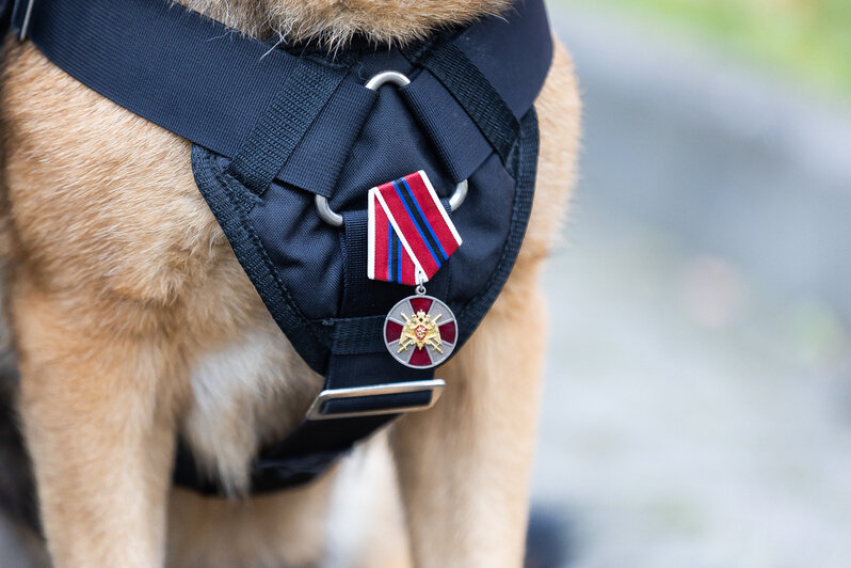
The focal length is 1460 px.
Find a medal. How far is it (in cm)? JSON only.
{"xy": [412, 263], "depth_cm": 63.2}
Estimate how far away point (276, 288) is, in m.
0.626
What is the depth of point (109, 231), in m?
0.635
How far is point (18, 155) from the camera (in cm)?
65.2
